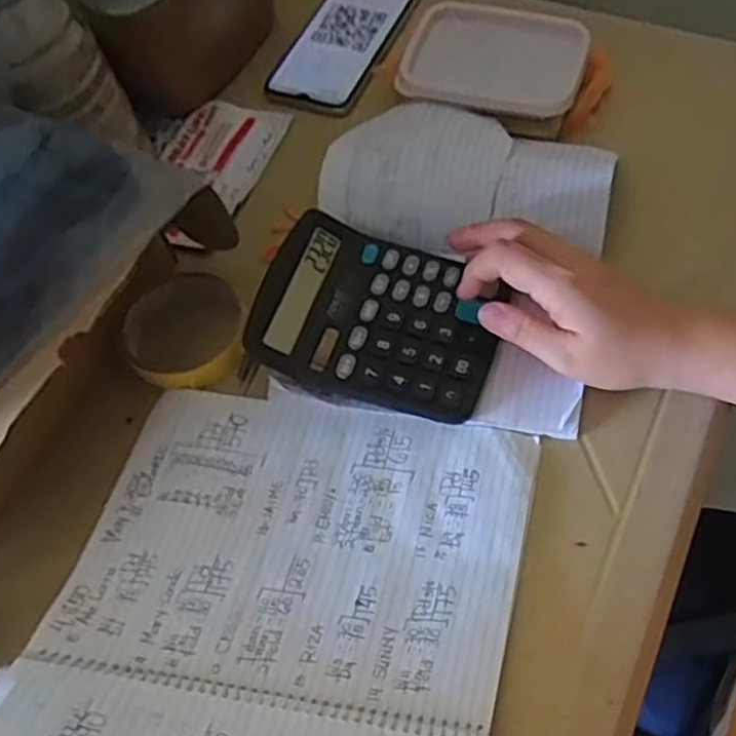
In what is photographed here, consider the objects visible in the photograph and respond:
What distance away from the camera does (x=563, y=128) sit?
57.4cm

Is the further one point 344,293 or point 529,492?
point 344,293

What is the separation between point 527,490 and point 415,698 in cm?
13.6

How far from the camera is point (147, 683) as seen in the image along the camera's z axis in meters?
0.376

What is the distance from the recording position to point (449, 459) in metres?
0.436

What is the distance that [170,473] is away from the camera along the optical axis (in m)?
0.467

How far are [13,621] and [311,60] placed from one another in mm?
475

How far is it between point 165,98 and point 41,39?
5.43 inches

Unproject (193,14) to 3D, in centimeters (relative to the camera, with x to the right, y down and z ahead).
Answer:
(-11.5, -24.7, 62.4)

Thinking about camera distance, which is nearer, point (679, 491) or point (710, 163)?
point (679, 491)

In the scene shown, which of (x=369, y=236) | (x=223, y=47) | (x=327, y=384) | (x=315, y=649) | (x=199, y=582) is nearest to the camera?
(x=315, y=649)

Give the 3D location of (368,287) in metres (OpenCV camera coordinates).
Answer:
(0.005, -0.047, 0.492)

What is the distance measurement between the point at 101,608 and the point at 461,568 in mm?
199

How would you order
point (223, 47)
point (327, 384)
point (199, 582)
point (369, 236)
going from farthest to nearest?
point (223, 47) > point (369, 236) > point (327, 384) > point (199, 582)

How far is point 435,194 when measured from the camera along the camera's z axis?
0.518m

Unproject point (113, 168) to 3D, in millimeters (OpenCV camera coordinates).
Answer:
(-136, -105, 477)

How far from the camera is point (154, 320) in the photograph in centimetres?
56.1

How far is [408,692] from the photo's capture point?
1.166ft

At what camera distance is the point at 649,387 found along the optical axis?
0.422 m

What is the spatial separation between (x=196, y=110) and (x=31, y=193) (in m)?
0.248

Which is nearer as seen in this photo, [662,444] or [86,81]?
[662,444]

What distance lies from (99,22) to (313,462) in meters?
0.343

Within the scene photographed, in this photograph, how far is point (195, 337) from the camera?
0.545m
